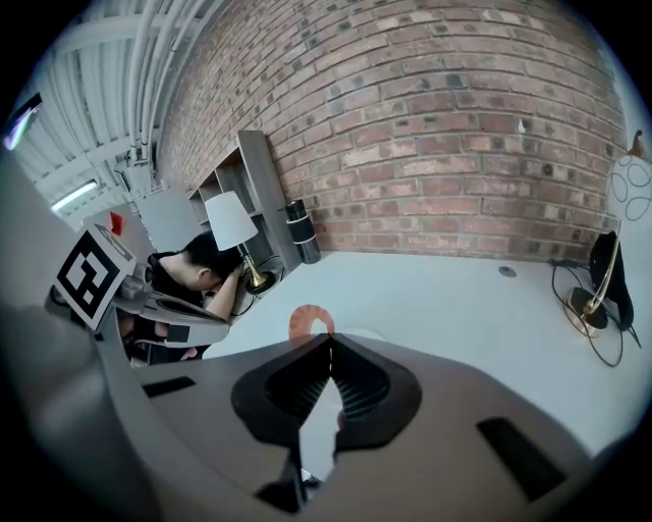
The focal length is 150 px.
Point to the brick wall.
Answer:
[457,132]

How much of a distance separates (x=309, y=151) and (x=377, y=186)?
0.901 feet

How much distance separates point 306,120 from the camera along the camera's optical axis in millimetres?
419

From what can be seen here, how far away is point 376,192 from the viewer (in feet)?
1.487

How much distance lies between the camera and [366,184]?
45.6 cm

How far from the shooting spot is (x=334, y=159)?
459 mm

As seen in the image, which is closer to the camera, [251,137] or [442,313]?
[442,313]

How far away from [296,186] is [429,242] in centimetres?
53.6

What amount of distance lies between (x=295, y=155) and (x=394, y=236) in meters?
0.470

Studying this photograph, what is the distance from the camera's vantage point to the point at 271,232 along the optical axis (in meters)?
0.587

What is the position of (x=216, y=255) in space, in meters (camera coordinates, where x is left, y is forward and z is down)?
(0.443, 0.519, -0.012)

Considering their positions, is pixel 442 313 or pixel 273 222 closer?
pixel 442 313

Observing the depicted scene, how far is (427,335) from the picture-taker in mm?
247

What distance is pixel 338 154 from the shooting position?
44.3 centimetres

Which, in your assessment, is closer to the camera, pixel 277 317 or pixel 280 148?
pixel 277 317

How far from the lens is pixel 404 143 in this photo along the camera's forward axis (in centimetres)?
33.8

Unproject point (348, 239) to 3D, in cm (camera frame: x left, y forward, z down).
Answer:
(-7.4, 59.8, -7.7)

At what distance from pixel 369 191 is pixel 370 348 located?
0.478 metres
